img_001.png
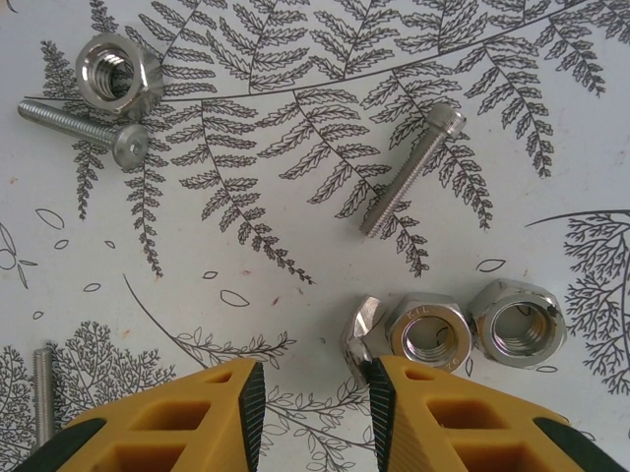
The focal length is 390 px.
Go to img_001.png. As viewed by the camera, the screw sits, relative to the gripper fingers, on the right.
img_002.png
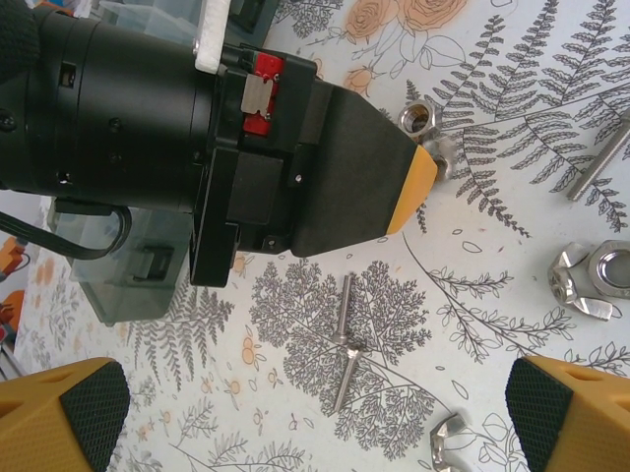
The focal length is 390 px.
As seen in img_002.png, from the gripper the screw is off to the right.
